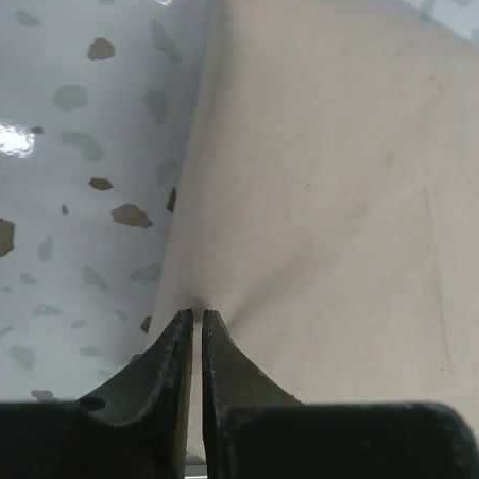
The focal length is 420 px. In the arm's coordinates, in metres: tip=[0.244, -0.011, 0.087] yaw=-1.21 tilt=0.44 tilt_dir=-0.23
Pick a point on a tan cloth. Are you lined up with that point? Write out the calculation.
Tan cloth: pixel (365, 221)
Going straight down, the gripper lands at: (166, 225)
Error right in the picture: about 0.107 m
Error up in the picture: about -0.002 m
Picture right, in the arm's axes = (cos(yaw), sin(yaw)) = (cos(-1.21), sin(-1.21)) = (0.353, -0.936)
Picture up, in the arm's axes = (-sin(yaw), cos(yaw)) = (0.936, 0.353)
Move = error right * picture right + error up * picture up = 0.107 * (0.353, -0.936) + (-0.002) * (0.936, 0.353) = (0.036, -0.101) m
Target = tip + move = (0.244, -0.011) + (0.036, -0.101) = (0.280, -0.112) m
Length of the move = sqrt(0.036^2 + (-0.101)^2) = 0.107 m
Lined up (within 0.02 m)? 0.107 >= 0.02, so no
